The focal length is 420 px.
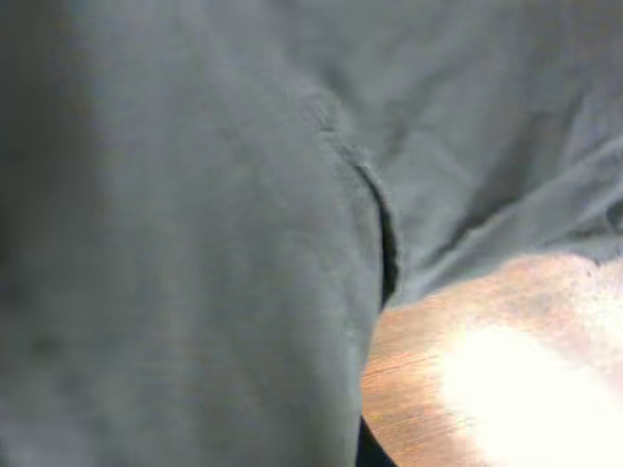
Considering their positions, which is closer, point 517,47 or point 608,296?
point 517,47

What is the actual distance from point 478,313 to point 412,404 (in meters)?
0.090

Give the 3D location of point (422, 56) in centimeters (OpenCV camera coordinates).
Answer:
(7.9, -12.6, 30.1)

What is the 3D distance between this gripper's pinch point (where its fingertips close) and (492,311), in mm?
288

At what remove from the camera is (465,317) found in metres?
0.337

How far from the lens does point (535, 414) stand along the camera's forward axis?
1.187 ft

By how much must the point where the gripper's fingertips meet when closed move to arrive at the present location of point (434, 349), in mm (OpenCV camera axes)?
(100, 58, 240)

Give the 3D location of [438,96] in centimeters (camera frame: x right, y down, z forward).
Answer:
(9.1, -9.8, 30.4)

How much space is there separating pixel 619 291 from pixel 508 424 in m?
0.148

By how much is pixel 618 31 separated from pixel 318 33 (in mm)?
237

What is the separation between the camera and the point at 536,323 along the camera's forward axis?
1.146ft

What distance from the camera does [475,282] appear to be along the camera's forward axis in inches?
13.15

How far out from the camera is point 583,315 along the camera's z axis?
357 millimetres

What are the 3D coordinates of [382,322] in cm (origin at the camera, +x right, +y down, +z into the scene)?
(5.4, 6.8, 32.4)

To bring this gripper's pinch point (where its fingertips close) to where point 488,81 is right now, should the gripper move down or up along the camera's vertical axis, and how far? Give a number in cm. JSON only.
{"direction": "up", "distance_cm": 14.7}

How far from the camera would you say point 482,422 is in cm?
35.3

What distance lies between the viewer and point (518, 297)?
343 mm

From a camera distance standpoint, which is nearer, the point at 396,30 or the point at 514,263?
the point at 396,30

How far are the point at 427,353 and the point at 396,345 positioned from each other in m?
0.028

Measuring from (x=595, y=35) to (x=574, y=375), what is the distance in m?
0.276

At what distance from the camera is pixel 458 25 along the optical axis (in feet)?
0.999

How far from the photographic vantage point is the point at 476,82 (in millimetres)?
312

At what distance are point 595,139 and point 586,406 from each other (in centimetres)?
22.9
